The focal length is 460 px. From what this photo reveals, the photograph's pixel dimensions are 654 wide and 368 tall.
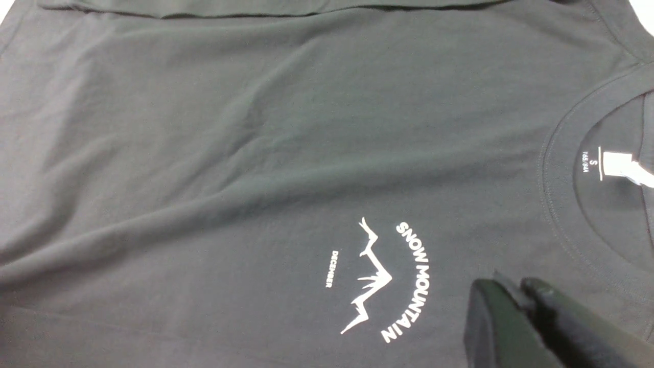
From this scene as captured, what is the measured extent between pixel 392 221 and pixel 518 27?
0.160 metres

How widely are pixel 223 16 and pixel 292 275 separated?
0.686 ft

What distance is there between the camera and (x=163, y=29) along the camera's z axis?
352mm

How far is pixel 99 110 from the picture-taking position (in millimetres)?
331

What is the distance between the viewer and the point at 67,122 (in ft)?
1.082

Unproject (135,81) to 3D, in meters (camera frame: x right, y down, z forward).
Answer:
(-0.145, -0.080, 0.336)

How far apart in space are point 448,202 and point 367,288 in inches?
2.73

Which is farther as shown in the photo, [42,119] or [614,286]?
[42,119]

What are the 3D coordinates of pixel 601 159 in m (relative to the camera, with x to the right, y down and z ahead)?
(0.154, -0.019, 0.271)

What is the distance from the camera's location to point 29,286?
28.6 cm

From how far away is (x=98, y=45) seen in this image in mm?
356

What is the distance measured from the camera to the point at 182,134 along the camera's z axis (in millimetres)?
310

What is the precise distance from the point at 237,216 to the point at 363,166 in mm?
82

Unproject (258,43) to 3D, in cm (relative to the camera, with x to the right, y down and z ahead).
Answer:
(-5.6, -10.7, 33.3)

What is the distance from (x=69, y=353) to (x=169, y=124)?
0.152 m

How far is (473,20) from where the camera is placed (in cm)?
31.7

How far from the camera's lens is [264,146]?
299mm

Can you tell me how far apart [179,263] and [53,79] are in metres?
0.192

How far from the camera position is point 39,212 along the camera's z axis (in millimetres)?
306
